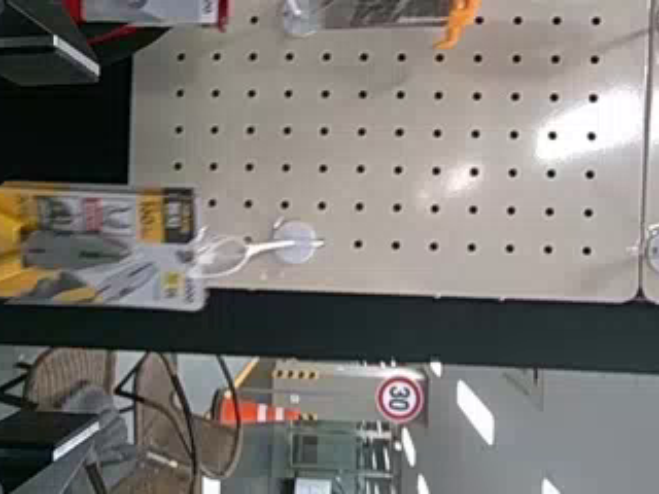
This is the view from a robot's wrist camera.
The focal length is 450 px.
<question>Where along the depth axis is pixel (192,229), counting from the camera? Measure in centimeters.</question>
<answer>26.4</answer>
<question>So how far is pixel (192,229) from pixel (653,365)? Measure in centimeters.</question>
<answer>39.0</answer>
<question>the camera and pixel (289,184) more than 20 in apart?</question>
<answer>nope</answer>
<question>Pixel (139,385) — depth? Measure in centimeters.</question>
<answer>165.6</answer>
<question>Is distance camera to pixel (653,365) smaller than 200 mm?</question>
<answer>nope</answer>
